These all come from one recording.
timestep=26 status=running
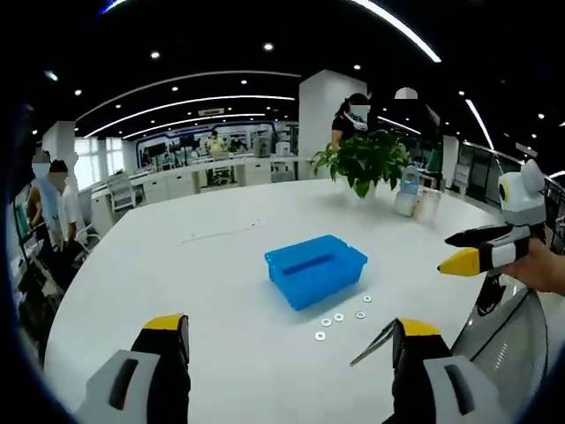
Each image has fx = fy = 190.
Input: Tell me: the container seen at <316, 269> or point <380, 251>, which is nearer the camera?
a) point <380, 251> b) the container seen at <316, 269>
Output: b)
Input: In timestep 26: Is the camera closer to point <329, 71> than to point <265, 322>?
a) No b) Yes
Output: a)
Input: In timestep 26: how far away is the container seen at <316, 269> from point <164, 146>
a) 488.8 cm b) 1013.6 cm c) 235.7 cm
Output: a)
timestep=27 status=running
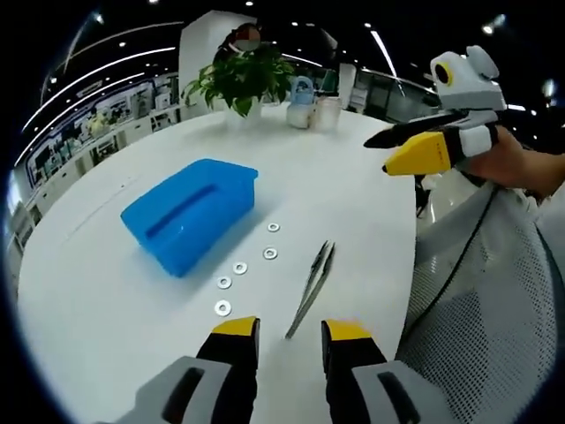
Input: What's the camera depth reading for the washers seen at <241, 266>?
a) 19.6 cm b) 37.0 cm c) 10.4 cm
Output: a)
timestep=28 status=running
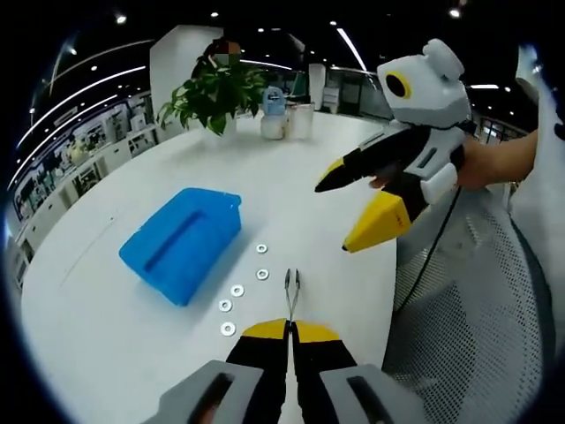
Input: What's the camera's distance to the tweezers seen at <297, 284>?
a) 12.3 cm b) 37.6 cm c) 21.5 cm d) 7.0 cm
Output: c)
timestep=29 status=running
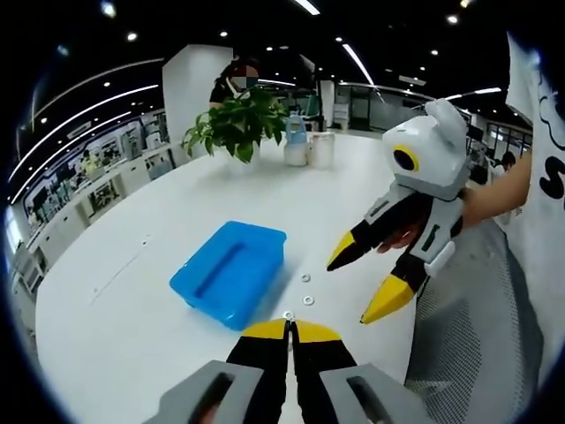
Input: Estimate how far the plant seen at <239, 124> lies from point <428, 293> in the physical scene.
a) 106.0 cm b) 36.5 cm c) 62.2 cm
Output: c)
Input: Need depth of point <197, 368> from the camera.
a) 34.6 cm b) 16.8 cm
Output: b)
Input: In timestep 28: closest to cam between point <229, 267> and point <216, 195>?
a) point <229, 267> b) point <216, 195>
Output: a)
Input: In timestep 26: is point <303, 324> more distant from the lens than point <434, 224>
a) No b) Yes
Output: a)
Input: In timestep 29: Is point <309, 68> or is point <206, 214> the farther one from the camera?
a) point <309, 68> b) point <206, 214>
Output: a)
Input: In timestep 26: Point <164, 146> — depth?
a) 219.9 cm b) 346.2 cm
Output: b)
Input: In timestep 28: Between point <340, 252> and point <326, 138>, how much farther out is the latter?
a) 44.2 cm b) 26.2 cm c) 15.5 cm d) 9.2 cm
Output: a)
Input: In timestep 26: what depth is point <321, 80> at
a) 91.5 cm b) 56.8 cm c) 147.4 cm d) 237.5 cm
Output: d)
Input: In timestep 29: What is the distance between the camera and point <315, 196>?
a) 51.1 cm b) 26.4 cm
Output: a)
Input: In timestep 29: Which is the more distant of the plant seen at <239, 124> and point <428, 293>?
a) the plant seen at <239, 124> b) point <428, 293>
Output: a)
